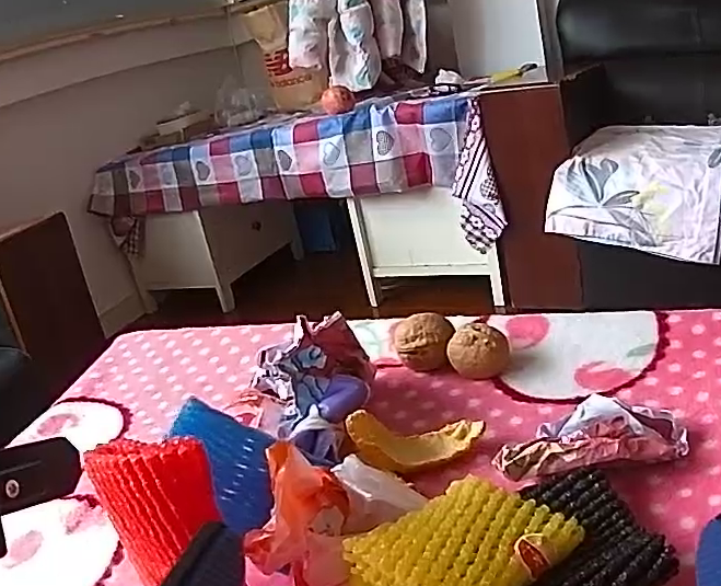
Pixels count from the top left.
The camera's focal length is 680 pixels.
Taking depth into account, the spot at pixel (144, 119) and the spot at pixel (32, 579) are 7.0 ft apart.
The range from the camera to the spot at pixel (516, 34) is 6.2 ft.
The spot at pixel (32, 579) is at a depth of 1.0 ft.
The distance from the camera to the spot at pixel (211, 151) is 6.0 ft.
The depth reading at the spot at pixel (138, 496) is 0.8 ft.
